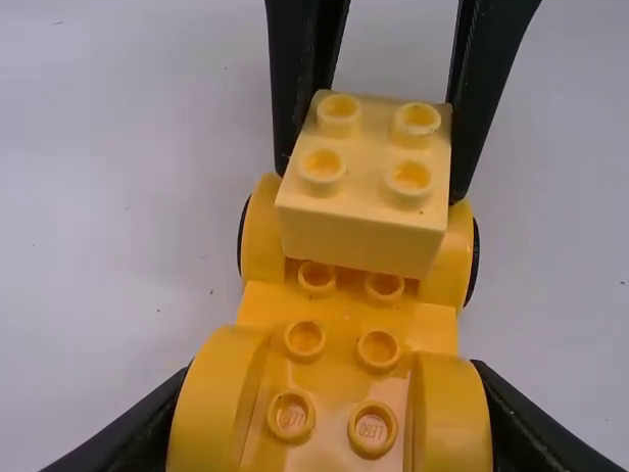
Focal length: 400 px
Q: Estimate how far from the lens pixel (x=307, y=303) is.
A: roughly 3.7 in
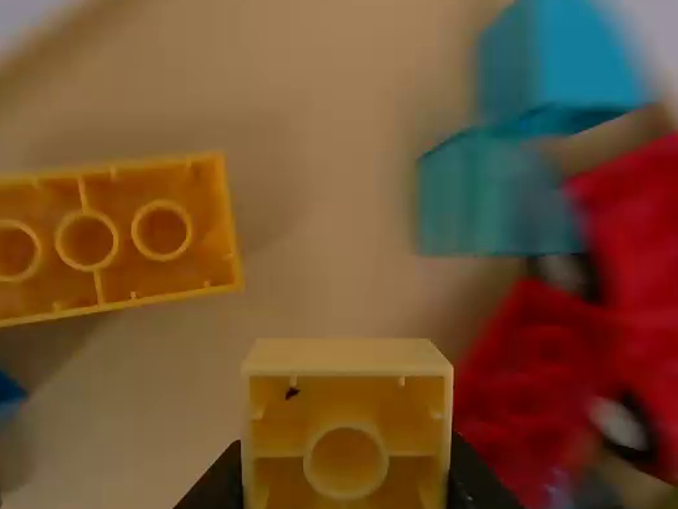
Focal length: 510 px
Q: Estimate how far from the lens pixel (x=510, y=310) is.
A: roughly 5.7 in
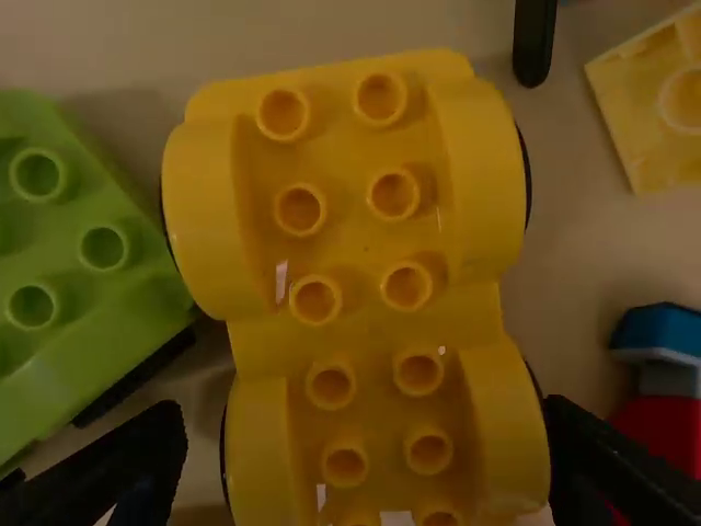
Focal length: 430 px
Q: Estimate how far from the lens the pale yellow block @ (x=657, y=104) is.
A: roughly 3.5 in
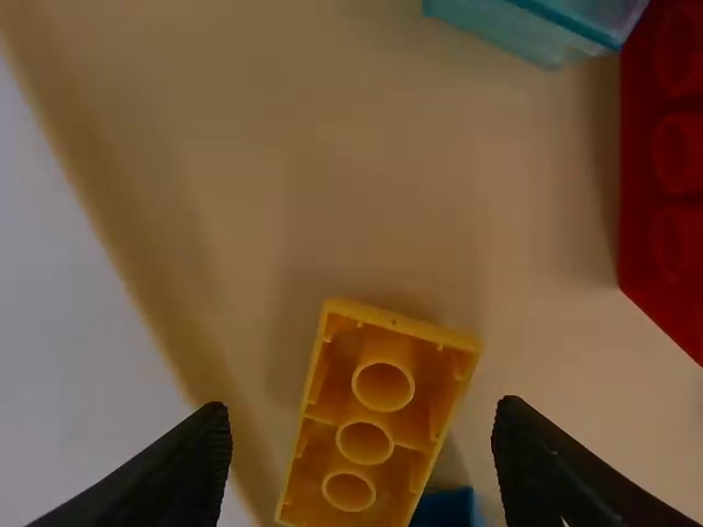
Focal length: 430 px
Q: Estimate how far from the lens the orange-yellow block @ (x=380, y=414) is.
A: roughly 3.8 in
